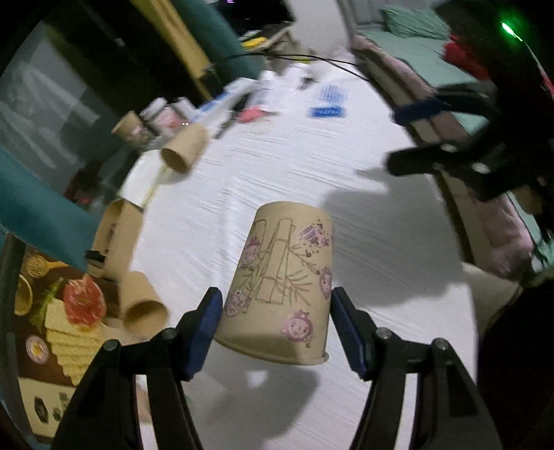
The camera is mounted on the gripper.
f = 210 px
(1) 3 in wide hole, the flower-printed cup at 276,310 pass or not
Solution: Yes.
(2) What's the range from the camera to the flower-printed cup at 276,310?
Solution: ~8.5 cm.
